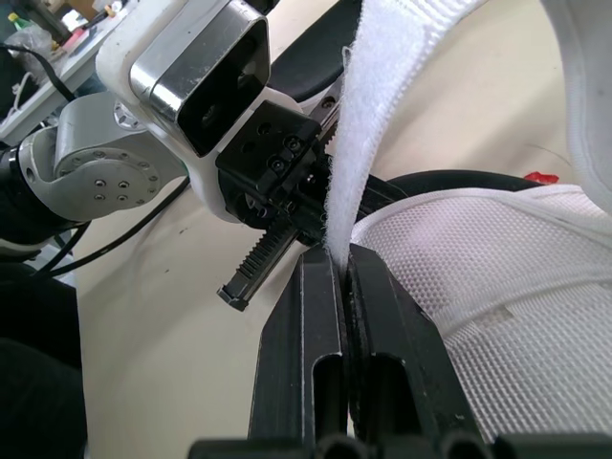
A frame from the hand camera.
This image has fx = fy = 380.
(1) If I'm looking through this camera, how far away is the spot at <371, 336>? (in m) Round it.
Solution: 0.06 m.
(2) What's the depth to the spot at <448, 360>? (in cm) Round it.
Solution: It's roughly 6 cm from the lens.
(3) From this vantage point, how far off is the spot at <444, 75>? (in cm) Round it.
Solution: It's 21 cm away.
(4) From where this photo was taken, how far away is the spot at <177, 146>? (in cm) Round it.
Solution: 13 cm from the camera.
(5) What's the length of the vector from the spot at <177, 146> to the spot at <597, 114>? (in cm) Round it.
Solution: Somewhere around 12 cm.
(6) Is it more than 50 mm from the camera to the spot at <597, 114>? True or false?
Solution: True.
